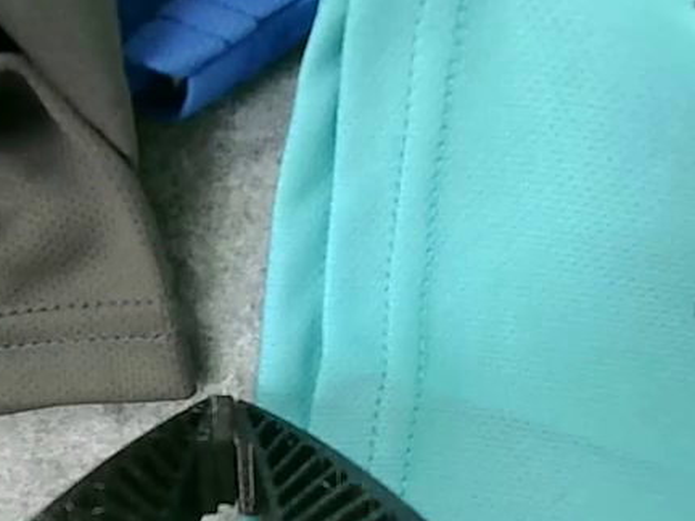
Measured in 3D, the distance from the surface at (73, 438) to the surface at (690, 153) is 12 centimetres.
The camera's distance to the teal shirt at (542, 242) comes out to 12 centimetres.
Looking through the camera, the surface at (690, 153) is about 12 centimetres away.
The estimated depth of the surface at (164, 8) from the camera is 12 centimetres.
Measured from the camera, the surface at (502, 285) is 12 centimetres away.
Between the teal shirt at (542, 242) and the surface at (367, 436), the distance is 4 centimetres.
